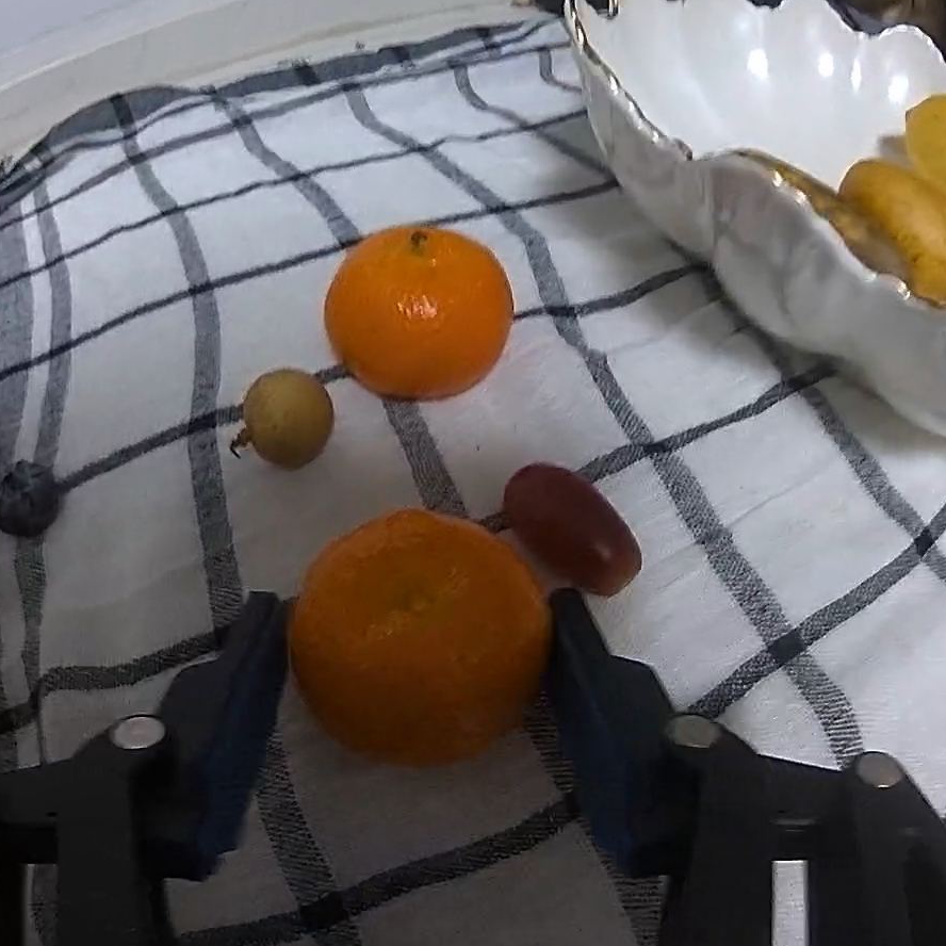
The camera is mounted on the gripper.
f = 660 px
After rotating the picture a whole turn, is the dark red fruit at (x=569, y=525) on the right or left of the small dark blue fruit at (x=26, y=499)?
right
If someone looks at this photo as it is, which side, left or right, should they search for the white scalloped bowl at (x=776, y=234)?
right
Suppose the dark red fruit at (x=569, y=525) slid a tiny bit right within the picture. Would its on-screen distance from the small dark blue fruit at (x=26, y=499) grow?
yes
